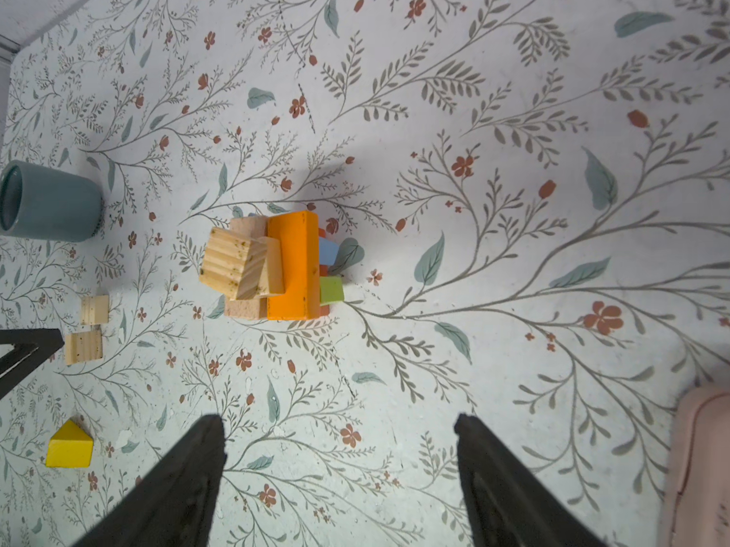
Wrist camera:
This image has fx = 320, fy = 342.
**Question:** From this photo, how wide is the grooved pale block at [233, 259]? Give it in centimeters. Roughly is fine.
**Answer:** Side to side, the width of the grooved pale block at [233, 259] is about 3cm.

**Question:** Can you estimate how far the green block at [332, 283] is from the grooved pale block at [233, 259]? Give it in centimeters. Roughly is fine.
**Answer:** Straight-line distance, the grooved pale block at [233, 259] to the green block at [332, 283]: 7cm.

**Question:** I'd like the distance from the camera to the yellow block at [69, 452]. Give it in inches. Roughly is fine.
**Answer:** The yellow block at [69, 452] lies at roughly 14in from the camera.

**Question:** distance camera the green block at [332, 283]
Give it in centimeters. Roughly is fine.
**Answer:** The depth of the green block at [332, 283] is 20cm.

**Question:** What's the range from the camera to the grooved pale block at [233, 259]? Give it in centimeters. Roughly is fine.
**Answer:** From where the picture was taken, the grooved pale block at [233, 259] is about 16cm away.

